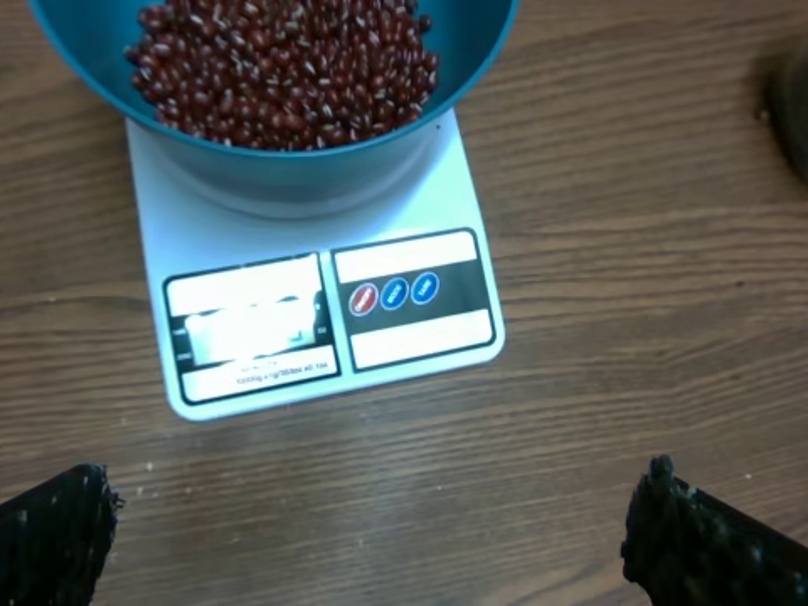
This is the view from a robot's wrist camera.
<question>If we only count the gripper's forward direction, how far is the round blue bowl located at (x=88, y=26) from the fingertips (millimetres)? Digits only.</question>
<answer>151</answer>
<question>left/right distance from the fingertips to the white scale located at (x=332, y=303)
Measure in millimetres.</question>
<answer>left 21</answer>
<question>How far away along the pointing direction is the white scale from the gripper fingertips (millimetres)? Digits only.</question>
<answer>148</answer>
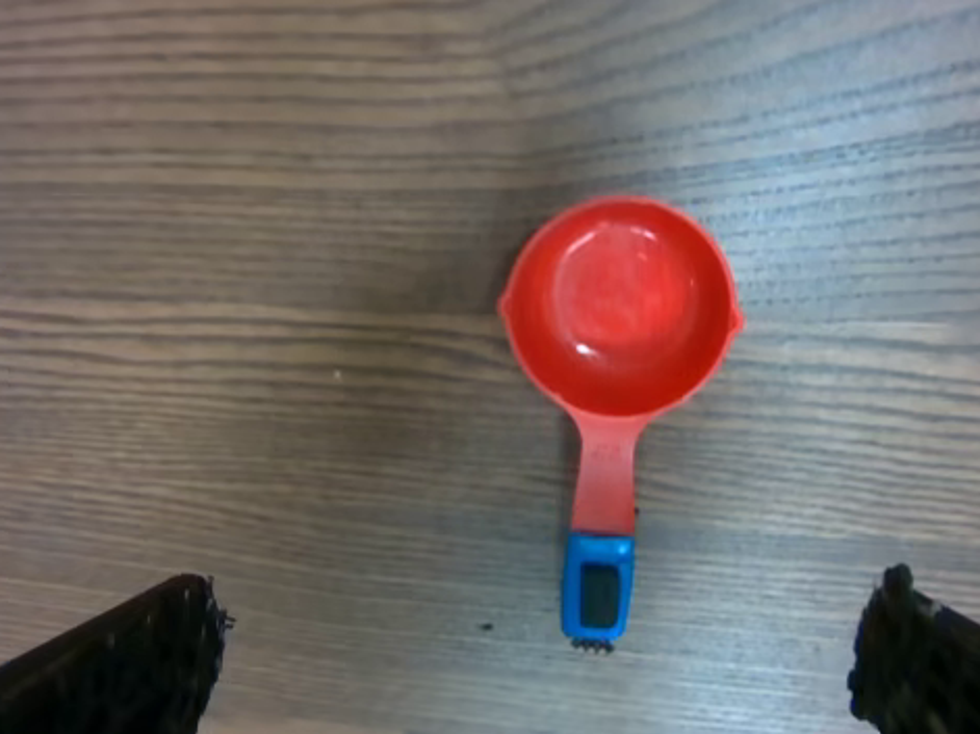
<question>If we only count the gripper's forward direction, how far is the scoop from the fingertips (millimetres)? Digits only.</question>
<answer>133</answer>
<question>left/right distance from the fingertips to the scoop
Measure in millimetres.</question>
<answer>right 22</answer>
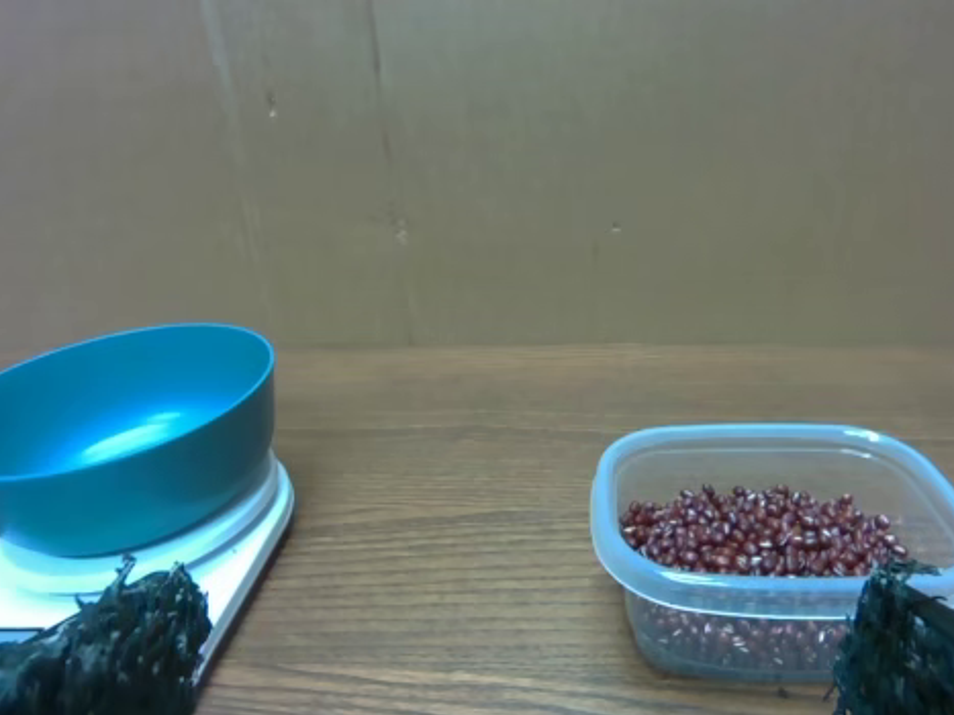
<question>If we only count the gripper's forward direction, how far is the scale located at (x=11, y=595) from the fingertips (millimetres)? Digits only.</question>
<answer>176</answer>
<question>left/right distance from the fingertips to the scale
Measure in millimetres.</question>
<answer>left 261</answer>
